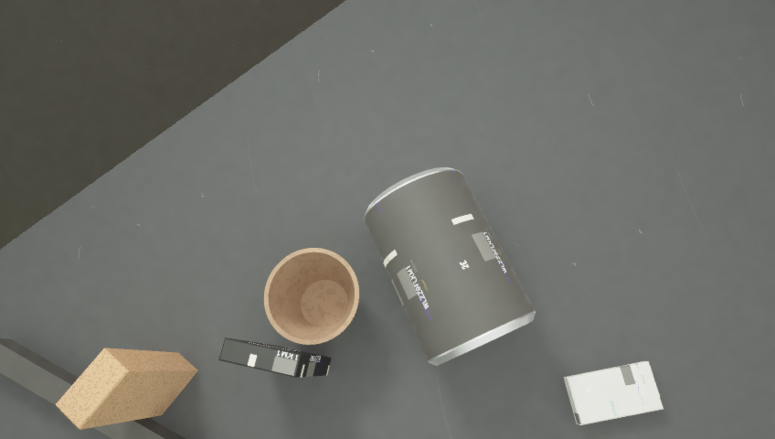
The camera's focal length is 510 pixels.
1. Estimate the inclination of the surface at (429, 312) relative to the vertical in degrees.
49 deg
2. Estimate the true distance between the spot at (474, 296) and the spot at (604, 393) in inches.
4.7 inches
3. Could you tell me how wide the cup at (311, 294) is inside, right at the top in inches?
2.2 inches
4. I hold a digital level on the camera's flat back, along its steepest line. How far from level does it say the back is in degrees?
17 deg
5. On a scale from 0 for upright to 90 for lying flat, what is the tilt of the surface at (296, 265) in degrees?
12 deg
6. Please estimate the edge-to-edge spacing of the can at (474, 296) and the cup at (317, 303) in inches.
0.8 inches
